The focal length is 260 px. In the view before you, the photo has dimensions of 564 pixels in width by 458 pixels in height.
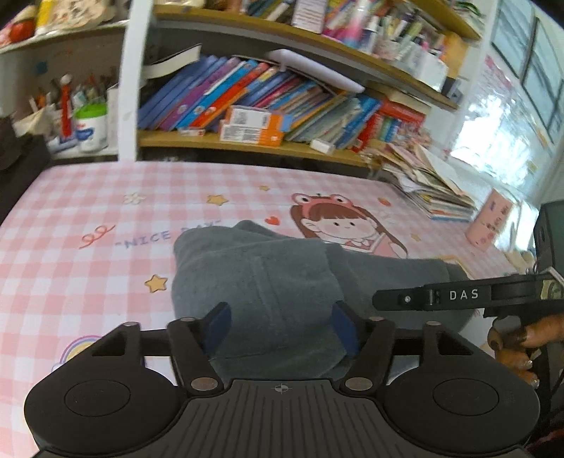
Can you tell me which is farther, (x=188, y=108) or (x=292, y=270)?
(x=188, y=108)

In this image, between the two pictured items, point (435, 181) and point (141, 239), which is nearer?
point (141, 239)

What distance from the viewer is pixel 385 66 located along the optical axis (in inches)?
20.04

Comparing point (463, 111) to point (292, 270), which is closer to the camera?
point (292, 270)

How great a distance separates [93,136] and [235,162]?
35.4 cm

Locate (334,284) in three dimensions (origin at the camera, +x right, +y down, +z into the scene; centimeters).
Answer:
(5.0, 4.0, 24.7)

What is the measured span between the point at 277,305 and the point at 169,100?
0.525m

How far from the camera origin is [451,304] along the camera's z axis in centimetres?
14.3

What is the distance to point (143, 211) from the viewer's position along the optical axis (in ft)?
1.155

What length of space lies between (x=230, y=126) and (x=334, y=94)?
0.289m

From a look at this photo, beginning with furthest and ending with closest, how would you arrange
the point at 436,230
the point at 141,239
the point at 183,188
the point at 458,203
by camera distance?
the point at 458,203, the point at 436,230, the point at 183,188, the point at 141,239

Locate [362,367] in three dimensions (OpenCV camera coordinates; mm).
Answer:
(22, 35, 66)

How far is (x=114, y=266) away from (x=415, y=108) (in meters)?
0.900

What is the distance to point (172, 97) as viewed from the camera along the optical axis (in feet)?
1.585

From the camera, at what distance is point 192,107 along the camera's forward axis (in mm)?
513

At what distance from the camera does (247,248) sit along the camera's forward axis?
246 mm

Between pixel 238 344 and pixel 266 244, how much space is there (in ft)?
0.354

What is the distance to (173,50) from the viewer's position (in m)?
0.527

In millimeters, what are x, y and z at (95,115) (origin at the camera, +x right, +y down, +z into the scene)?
(-409, -278, 413)

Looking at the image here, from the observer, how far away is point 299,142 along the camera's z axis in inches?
26.13

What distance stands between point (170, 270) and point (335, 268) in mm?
185

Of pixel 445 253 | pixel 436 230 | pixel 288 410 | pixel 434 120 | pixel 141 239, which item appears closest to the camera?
pixel 288 410

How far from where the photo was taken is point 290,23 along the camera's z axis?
17.10 inches
